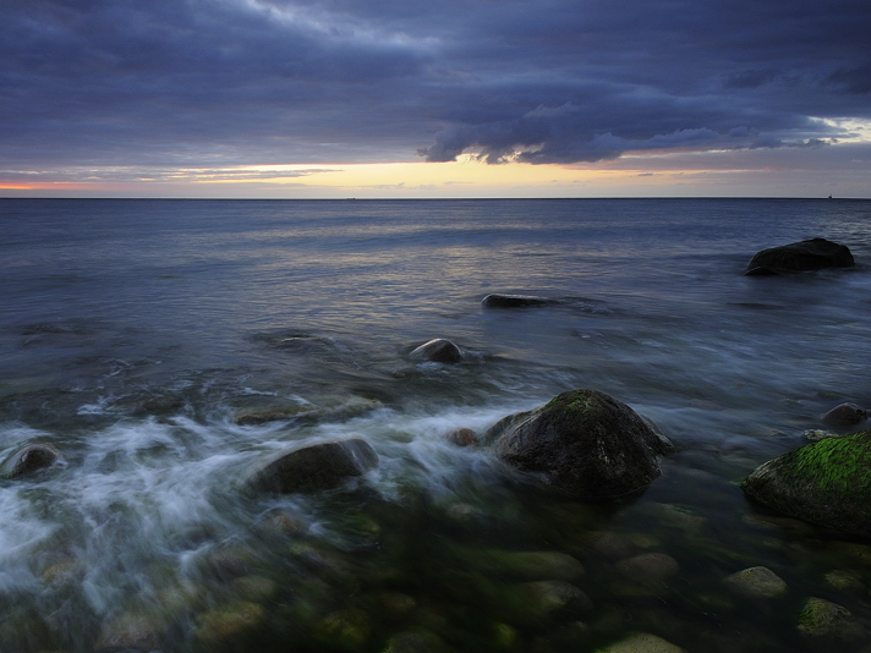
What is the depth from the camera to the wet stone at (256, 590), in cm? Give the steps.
Opposite edges: (231, 582), (275, 593)
Physical size parallel to the image plane ≈ 30.1 cm
Size in the image = sqrt((275 - 231)^2 + (593 - 582)^2) = 45 px
Focal length ≈ 590 px
Depth = focal length * physical size / size in the image = 590 * 30.1 / 45 = 394.6 cm
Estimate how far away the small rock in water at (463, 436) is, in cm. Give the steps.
Opposite edges: (447, 440), (476, 434)
Physical size parallel to the image plane ≈ 31.5 cm
Size in the image = sqrt((476 - 447)^2 + (440 - 434)^2) = 30 px
Depth = focal length * physical size / size in the image = 590 * 31.5 / 30 = 619.5 cm
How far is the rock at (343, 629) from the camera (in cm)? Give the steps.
Opposite edges: (316, 629), (371, 629)
Physical size parallel to the image plane ≈ 32.8 cm
Size in the image = 371 - 316 = 55 px
Depth = focal length * physical size / size in the image = 590 * 32.8 / 55 = 351.9 cm
